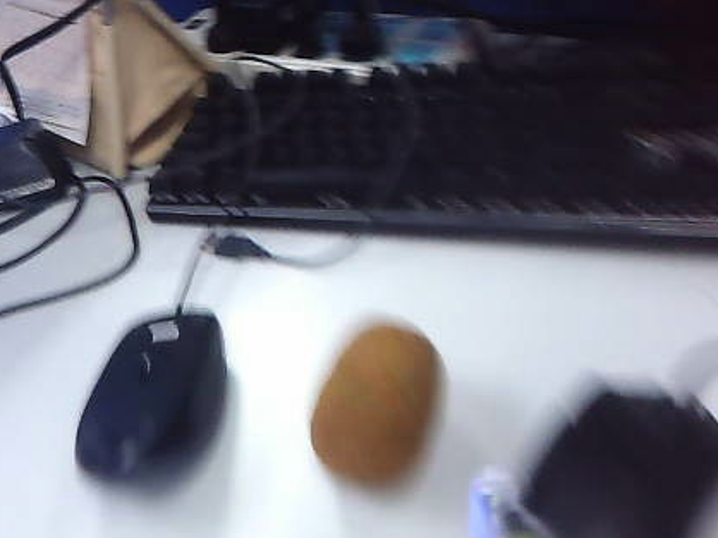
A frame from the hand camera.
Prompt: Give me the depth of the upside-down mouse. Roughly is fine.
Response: The upside-down mouse sits about 353 millimetres away.

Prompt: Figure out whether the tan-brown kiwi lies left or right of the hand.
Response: For the tan-brown kiwi, it's right.

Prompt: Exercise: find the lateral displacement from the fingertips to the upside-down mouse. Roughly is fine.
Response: My estimate is 43 millimetres left.

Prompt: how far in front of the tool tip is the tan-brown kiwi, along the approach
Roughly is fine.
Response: Looks like 161 millimetres.

